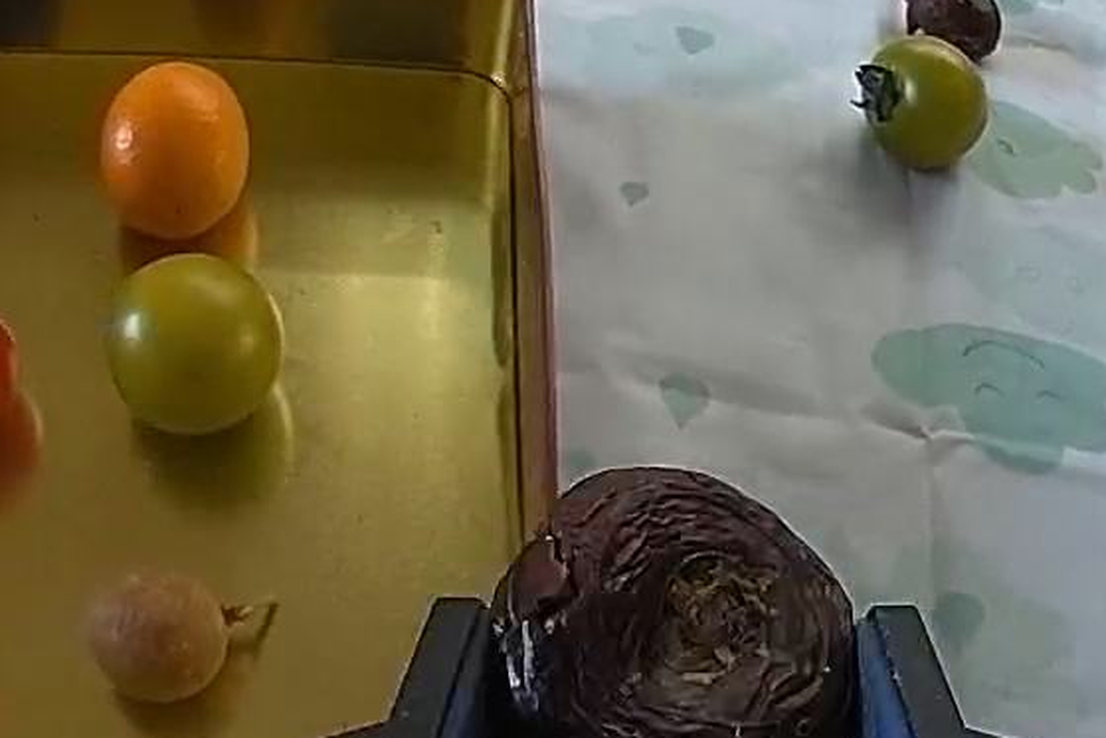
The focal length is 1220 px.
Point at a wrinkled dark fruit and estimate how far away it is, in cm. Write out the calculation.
Pixel: (675, 659)
Edge pixels: (497, 657), (855, 657)
Size in the image = 855 - 497 = 358 px
Physical size ≈ 3.3 cm
Depth = focal length · physical size / size in the image = 1220 · 3.3 / 358 = 11.2 cm
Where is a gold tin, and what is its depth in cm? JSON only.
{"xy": [465, 10], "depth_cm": 30.2}
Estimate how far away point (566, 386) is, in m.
0.264
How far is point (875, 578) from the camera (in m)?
0.250
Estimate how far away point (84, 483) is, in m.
0.224
